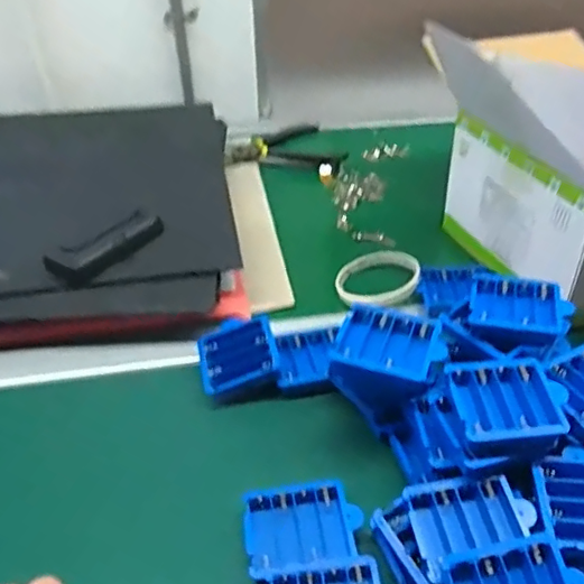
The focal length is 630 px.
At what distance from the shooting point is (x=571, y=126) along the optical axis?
457 mm

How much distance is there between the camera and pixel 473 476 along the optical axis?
386 millimetres

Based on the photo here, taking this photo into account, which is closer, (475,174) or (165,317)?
(165,317)

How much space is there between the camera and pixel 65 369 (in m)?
0.559

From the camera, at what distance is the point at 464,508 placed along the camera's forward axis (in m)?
0.380

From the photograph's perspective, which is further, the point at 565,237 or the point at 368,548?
the point at 565,237

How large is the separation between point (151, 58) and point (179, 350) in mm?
754

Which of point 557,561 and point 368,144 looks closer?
point 557,561

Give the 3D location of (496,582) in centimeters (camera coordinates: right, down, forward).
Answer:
(11.5, 16.4, 33.0)

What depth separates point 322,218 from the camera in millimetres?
845

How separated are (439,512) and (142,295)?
0.346 metres

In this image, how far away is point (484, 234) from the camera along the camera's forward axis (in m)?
0.644

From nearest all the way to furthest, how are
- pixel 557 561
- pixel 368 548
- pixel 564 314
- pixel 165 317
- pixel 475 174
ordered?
pixel 557 561 → pixel 368 548 → pixel 564 314 → pixel 165 317 → pixel 475 174

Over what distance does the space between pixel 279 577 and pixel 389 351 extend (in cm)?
17.0

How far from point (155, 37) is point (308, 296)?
1.835ft

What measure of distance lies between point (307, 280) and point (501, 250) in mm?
309

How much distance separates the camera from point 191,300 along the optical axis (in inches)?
24.42

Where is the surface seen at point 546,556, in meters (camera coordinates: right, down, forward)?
(0.146, 0.152, 0.334)

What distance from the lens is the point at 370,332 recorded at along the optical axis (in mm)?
459

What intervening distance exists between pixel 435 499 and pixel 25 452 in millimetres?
380

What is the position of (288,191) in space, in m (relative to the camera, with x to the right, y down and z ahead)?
(-0.002, -0.128, 0.840)

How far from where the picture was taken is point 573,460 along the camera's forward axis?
0.395 m

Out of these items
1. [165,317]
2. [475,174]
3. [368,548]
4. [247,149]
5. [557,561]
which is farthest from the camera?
[247,149]
